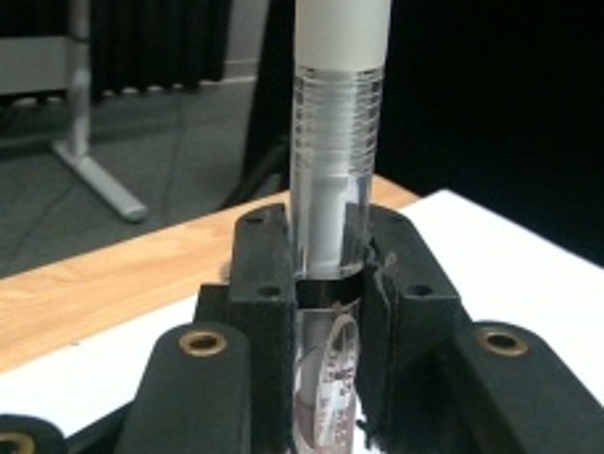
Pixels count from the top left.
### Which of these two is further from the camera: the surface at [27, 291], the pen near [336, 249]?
surface at [27, 291]

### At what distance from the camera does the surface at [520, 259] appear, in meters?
0.492

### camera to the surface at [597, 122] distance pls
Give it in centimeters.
100.1

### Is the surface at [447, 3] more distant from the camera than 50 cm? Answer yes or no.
yes

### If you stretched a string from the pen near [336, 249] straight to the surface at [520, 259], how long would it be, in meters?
0.442

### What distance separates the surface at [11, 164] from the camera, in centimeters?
167.1

